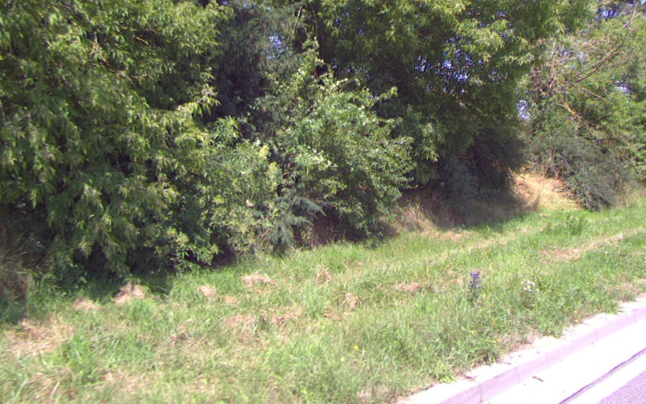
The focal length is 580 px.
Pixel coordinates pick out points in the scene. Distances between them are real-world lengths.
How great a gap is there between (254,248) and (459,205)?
21.9 ft

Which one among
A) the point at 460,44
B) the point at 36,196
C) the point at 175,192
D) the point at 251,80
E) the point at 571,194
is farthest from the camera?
the point at 571,194

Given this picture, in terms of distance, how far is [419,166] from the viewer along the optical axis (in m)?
13.3

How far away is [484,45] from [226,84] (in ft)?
16.2

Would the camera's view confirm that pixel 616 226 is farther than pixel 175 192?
Yes

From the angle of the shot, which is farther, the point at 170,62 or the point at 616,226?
the point at 616,226

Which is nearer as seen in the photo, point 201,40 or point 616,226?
point 201,40

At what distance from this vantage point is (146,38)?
289 inches

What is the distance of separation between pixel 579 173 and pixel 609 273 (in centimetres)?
1291

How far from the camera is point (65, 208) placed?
20.5ft

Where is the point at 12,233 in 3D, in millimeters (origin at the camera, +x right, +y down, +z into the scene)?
(-3600, 357, 6504)

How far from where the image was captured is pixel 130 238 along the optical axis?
20.9ft

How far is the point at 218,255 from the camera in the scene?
28.4 ft

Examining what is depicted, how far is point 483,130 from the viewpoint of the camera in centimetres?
1613

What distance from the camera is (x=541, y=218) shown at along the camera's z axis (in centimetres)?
1522

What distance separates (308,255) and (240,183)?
1.58 m

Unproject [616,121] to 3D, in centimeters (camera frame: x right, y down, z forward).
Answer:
(1084, -290, 2247)

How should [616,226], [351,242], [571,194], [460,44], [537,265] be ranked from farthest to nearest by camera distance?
[571,194] > [616,226] > [460,44] > [351,242] > [537,265]

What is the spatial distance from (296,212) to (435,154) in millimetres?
4143

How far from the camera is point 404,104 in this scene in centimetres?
1334

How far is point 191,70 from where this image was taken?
27.0 ft

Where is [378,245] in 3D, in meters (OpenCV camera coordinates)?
(0.98, 0.74, 10.66)

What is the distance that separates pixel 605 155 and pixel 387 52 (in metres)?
11.2
